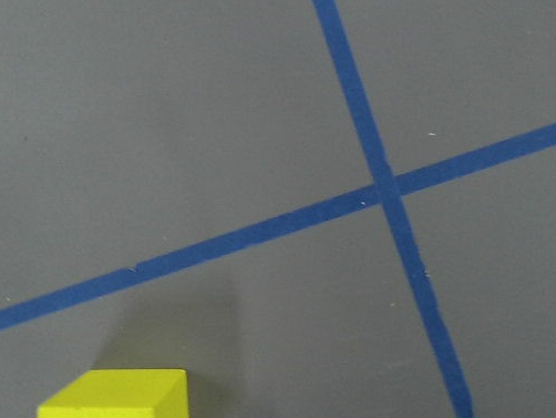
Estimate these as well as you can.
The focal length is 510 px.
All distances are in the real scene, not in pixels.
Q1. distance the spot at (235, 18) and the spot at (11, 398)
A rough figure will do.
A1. It's about 9 inches.

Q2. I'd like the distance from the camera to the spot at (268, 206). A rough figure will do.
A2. It's roughly 10 inches from the lens.

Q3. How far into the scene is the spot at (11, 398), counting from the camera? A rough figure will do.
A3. It's 10 inches away.

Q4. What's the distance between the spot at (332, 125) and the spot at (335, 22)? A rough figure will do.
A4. The distance is about 2 inches.

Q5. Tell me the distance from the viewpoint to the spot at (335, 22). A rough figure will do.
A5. About 10 inches from the camera.

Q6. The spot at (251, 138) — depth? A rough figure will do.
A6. Roughly 10 inches.

